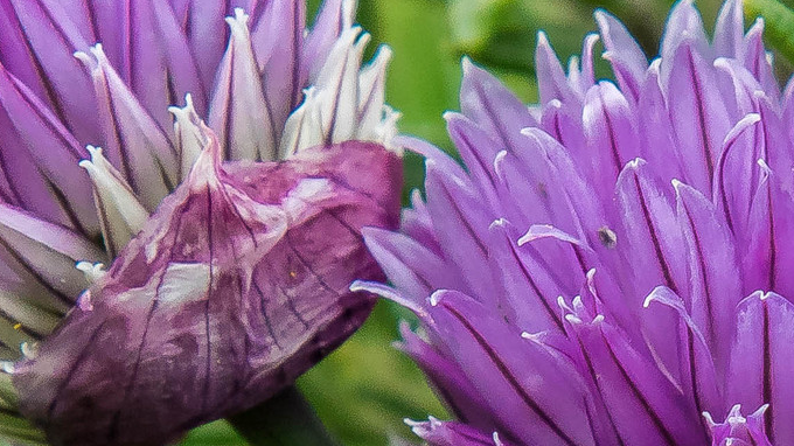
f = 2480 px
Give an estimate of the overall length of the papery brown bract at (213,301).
1.9 cm
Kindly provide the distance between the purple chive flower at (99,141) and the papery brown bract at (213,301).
0.8 cm
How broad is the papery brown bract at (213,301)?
0.9 cm
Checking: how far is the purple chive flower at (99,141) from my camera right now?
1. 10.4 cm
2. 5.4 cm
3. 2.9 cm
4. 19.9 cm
1
